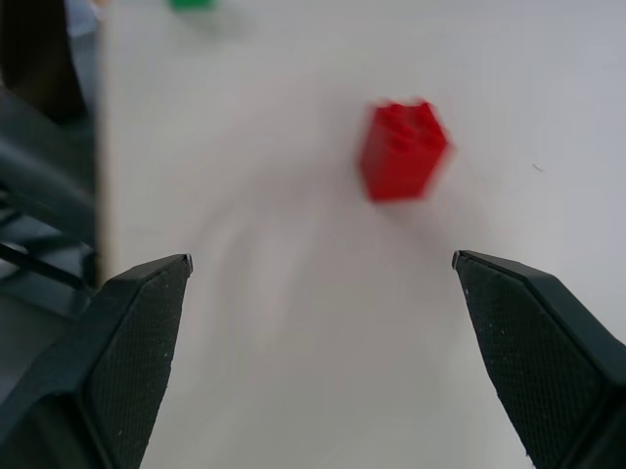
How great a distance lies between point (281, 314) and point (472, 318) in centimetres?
8.0

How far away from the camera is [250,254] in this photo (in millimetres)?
171

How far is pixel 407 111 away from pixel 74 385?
0.17 metres

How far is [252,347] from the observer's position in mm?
144

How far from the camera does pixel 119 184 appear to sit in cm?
18.8

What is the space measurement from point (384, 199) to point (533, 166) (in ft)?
0.30

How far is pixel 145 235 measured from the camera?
0.566ft

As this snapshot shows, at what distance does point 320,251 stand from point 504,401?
10.4 cm

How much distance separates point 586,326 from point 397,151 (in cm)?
11.3

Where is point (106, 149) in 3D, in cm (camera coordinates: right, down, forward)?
(-10.5, -4.3, 20.1)

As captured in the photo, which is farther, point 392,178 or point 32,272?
point 32,272

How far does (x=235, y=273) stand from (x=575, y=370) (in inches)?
5.04

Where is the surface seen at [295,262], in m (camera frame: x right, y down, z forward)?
(-0.005, 0.013, 0.171)

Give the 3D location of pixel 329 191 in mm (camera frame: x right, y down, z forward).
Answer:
(11, -20, 194)

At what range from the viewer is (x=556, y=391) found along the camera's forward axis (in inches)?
2.55

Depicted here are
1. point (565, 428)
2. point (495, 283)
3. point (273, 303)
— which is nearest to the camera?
point (565, 428)

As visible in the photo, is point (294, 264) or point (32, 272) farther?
point (32, 272)

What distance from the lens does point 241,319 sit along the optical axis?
0.500ft

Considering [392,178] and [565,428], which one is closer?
[565,428]

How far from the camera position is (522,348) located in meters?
0.07

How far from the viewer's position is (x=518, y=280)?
7.6 cm

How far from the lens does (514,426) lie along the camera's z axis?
0.251 ft

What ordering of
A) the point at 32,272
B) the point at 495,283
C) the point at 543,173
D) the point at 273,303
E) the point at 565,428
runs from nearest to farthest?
the point at 565,428 → the point at 495,283 → the point at 273,303 → the point at 543,173 → the point at 32,272
